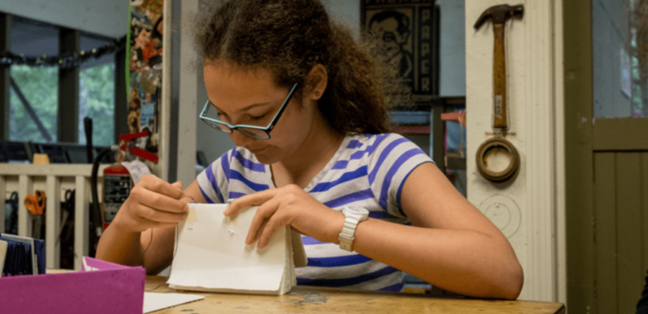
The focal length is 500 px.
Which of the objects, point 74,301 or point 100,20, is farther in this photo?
point 100,20

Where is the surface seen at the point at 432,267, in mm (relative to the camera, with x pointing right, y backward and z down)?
(182, -843, 185)

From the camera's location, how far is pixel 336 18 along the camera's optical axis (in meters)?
1.21

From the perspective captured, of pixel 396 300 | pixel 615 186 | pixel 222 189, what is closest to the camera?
pixel 396 300

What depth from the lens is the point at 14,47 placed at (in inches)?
213

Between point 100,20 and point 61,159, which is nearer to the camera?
point 61,159

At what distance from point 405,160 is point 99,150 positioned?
2.91m

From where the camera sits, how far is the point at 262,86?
0.98 m

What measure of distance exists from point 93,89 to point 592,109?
16.8 ft

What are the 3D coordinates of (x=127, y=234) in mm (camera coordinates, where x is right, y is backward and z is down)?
(-402, -1031, 158)

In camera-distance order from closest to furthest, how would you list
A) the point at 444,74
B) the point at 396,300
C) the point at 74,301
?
the point at 74,301, the point at 396,300, the point at 444,74

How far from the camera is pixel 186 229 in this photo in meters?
0.93

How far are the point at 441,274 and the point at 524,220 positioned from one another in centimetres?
126

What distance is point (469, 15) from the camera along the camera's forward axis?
80.6 inches

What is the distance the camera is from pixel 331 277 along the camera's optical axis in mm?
1032

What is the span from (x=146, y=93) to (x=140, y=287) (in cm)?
177

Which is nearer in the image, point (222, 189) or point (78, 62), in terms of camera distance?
point (222, 189)

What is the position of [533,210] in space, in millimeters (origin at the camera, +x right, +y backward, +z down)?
(805, -1939, 206)

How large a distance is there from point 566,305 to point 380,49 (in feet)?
4.43

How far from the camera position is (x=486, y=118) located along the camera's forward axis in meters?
2.02

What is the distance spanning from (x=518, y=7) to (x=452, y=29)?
287 cm

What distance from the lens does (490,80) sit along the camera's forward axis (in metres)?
2.01

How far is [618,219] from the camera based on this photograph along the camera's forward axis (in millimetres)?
1984
